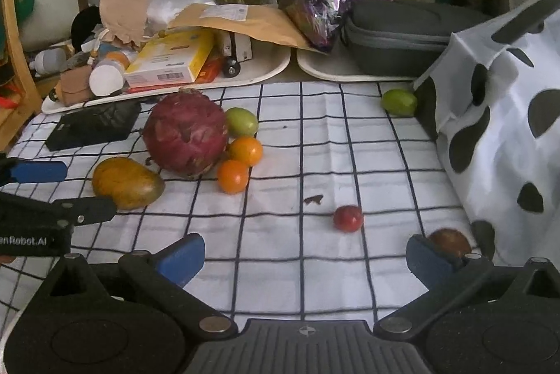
Query: Going by the image alone, is the smooth orange @ x=231, y=173 on the right or the left of the matte yellow-brown fruit @ x=121, y=179?
Result: right
Query: relative to the smooth orange @ x=231, y=173, is the cow-patterned bag @ x=528, y=108 left or right in the picture?
Result: right
Query: Is the smooth orange @ x=231, y=173 too wide to fit between gripper fingers that open to 15 mm? Write 1 for yes and 0 for no.
Result: 1
